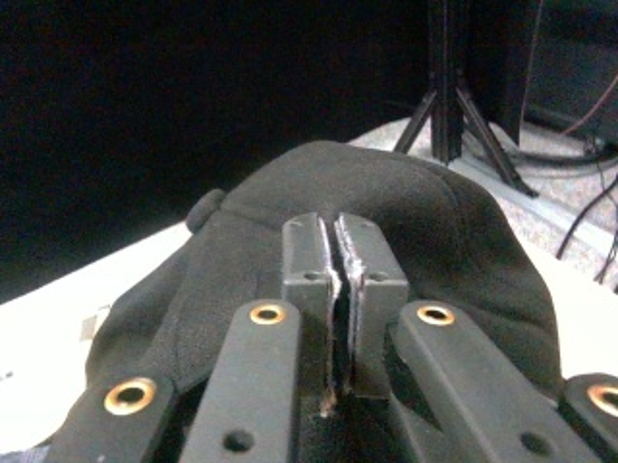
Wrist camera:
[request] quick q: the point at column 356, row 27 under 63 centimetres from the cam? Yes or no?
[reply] No.
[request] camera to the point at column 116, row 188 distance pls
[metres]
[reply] 1.255 metres.
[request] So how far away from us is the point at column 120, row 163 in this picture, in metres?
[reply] 1.216 metres.
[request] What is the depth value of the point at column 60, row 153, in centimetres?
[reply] 112.1 centimetres.
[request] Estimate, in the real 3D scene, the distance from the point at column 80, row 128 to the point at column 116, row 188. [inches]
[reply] 8.3 inches.
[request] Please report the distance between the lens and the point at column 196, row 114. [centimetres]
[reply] 124.1 centimetres.
